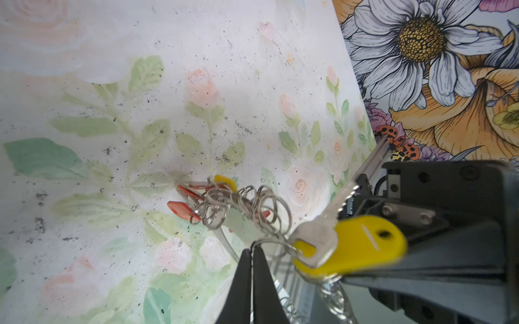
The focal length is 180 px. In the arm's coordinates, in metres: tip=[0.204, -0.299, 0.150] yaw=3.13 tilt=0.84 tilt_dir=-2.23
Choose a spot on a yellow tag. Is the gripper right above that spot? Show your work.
Yellow tag: at (372, 245)
Going straight down, the gripper lands at: (182, 222)
Error right in the picture ≈ 0.037 m
Error up in the picture ≈ 0.010 m, ignoring height (the point only appears below the landing spot because of the viewpoint)
Picture right, in the arm's axes = (cos(yaw), sin(yaw)) = (cos(3.13), sin(3.13)) = (-1.000, 0.012)
Picture up, in the arm's axes = (-sin(yaw), cos(yaw)) = (-0.012, -1.000)
Move = error right * picture right + error up * picture up = 0.037 * (-1.000, 0.012) + 0.010 * (-0.012, -1.000) = (-0.037, -0.010) m
Target = tip + move = (0.204, -0.299) + (-0.037, -0.010) = (0.167, -0.309) m
Distance to move = sqrt((-0.037)^2 + (-0.010)^2) = 0.038 m
Lined up (within 0.02 m)? 0.038 >= 0.02, so no
